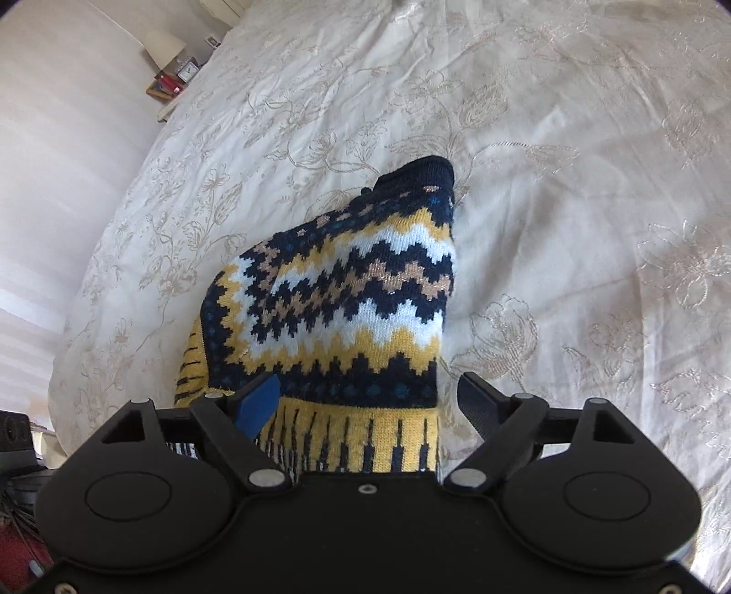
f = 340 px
Prompt: In this picture, how far from the camera is the cream bedspread @ (570, 182)? In millimetres, please. Tell me briefly.
Response: Roughly 190 millimeters from the viewpoint.

Prompt: What is the distance between the camera and the bedside table @ (165, 111)? In millimetres, please. Tell me briefly.
Response: 1422 millimeters, roughly.

Prompt: What's the camera's distance to point (131, 180)? In millimetres, please. Tell me briefly.
Response: 1337 millimeters.

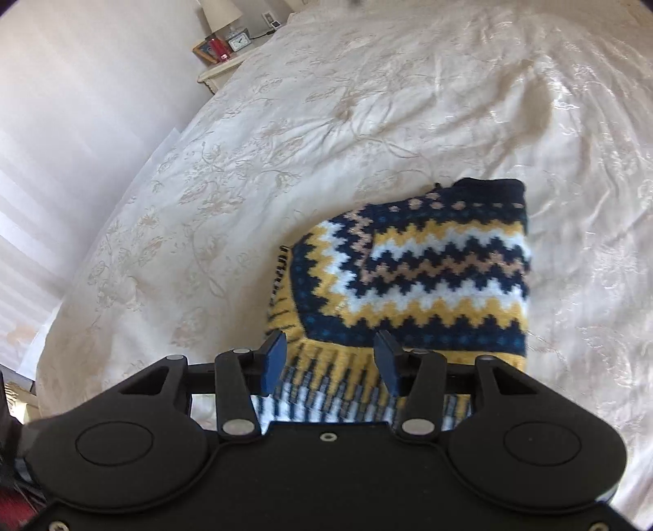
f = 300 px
Prompt: In this picture, how far from the camera is the small knitted sweater @ (412, 282)? In millimetres, please. Tell me briefly.
Response: Roughly 208 millimeters from the viewpoint.

Prompt: What is the distance between the camera and point (509, 281)? In millimetres, please. Tell me briefly.
Response: 177 millimeters, roughly.

Prompt: What's the camera's distance to point (466, 151)? In millimetres, please. Tell me briefly.
Response: 293 millimeters.

